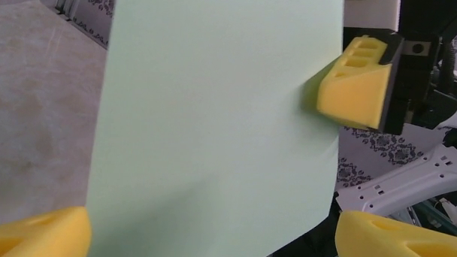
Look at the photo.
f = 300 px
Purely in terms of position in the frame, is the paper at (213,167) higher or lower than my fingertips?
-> Higher.
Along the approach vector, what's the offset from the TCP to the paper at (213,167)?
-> 2.2 centimetres.
